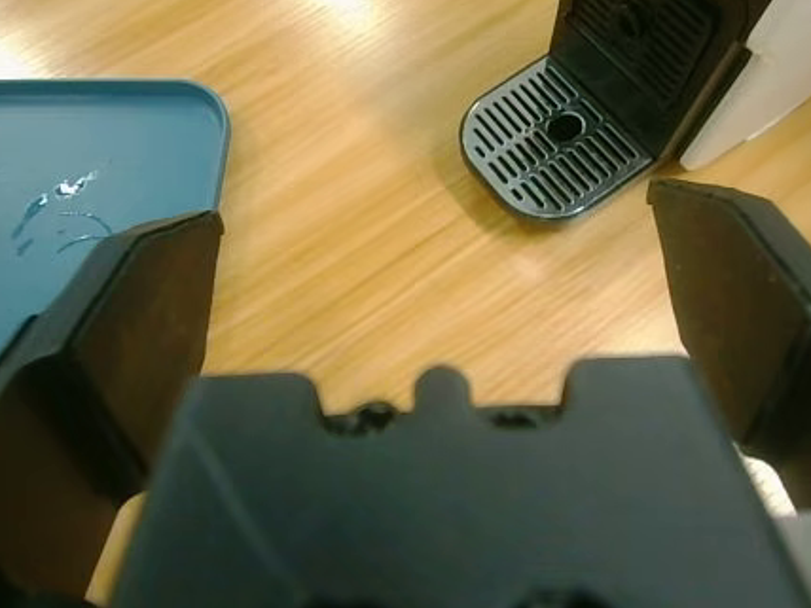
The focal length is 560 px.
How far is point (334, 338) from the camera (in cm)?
28.1
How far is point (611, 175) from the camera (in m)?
0.28
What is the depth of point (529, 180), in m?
0.28
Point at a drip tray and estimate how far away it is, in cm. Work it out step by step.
Position in the image: (542, 146)
Edge pixels: (490, 93), (598, 201)
Size in pixels = √((598 - 490)² + (201 - 93)²) = 153 px
Actual size ≈ 8.1 cm
Distance from the camera = focal length · actual size / size in pixels = 560 · 8.1 / 153 = 29.6 cm
